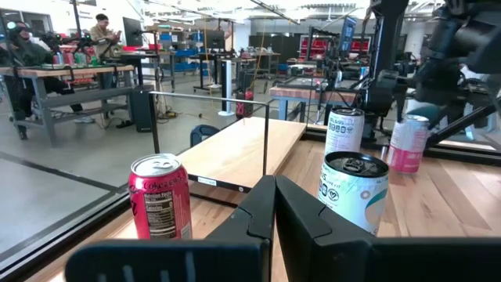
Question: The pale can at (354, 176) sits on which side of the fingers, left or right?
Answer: That's right.

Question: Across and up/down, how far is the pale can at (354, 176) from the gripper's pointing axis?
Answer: The sideways and vertical offset from the gripper's axis to the pale can at (354, 176) is 72 mm right and 40 mm down.

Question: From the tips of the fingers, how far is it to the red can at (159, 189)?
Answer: The fingertips are 190 mm from the red can at (159, 189).

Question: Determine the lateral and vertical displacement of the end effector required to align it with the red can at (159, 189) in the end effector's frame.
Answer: Aligning the claw with the red can at (159, 189) in the gripper frame takes 107 mm left and 80 mm down.

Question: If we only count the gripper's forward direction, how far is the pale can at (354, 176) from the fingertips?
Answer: 88 mm forward.

